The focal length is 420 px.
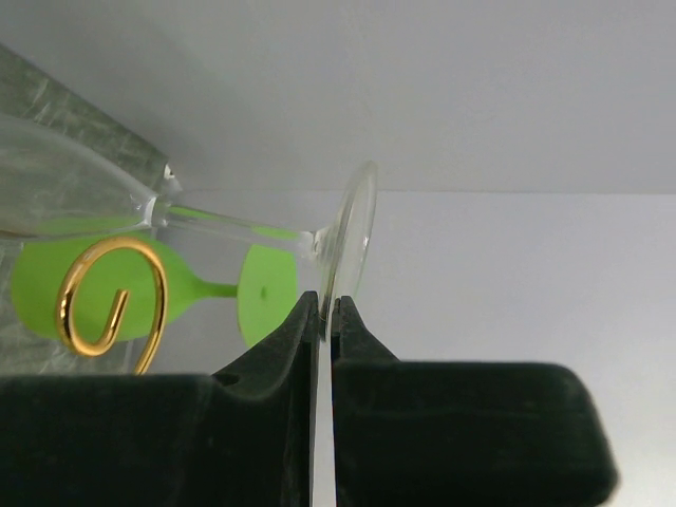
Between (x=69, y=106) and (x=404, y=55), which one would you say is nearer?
(x=404, y=55)

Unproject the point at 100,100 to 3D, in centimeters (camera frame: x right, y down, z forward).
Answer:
(-24.3, -14.8, 40.8)

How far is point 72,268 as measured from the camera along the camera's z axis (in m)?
0.119

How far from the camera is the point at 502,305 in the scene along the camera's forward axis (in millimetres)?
425

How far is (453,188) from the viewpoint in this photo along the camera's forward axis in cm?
46.2

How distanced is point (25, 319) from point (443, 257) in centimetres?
36.6

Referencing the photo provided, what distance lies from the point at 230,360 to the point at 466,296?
0.282 meters

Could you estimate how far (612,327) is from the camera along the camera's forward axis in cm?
39.3

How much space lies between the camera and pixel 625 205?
415mm

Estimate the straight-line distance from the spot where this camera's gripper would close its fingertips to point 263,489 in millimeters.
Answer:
104

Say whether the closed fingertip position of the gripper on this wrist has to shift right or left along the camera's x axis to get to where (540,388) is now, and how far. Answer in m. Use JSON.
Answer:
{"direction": "right", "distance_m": 0.019}

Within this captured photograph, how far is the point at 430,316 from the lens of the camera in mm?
443

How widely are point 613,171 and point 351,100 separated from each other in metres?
0.254

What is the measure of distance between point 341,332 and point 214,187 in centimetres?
49.2

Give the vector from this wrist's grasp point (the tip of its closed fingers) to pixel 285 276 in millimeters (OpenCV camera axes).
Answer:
(-36, 0, 121)

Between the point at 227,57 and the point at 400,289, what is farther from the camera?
the point at 400,289

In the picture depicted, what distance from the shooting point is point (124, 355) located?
0.474 m

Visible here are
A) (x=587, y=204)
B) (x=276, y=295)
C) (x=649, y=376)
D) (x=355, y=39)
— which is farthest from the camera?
(x=587, y=204)

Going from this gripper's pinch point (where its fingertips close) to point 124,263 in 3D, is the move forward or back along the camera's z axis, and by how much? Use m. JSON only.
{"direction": "forward", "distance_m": 0.108}

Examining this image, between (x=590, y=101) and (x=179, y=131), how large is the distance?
0.390m

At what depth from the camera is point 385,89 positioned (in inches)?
13.03

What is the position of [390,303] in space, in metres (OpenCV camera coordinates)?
(0.049, 0.058, 0.458)

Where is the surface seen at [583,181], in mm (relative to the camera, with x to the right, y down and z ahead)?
(236, -69, 409)

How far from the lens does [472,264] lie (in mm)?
443

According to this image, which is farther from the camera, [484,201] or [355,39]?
[484,201]

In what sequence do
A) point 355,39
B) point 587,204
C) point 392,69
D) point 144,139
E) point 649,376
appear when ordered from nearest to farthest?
point 355,39 → point 392,69 → point 649,376 → point 587,204 → point 144,139
